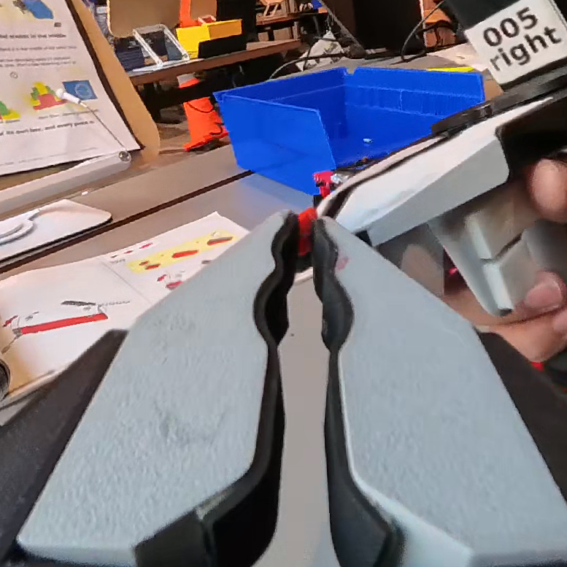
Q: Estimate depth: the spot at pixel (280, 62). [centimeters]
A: ~264.5 centimeters.
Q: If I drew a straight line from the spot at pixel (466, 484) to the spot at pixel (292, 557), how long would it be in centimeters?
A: ~18.5 centimeters.
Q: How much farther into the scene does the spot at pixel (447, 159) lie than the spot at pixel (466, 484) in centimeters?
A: ~9.8 centimeters.
